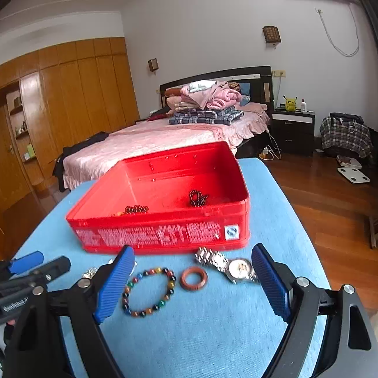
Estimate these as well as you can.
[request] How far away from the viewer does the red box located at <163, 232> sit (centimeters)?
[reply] Approximately 19.3 centimeters
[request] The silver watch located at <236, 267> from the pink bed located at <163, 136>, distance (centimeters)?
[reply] Approximately 106.2 centimeters
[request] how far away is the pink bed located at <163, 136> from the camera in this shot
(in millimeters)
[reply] Approximately 1121 millimeters
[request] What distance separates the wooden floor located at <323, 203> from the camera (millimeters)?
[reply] Approximately 950 millimeters
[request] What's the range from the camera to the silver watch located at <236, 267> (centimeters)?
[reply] Approximately 17.2 centimeters
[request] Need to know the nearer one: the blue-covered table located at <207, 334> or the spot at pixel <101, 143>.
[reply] The blue-covered table located at <207, 334>
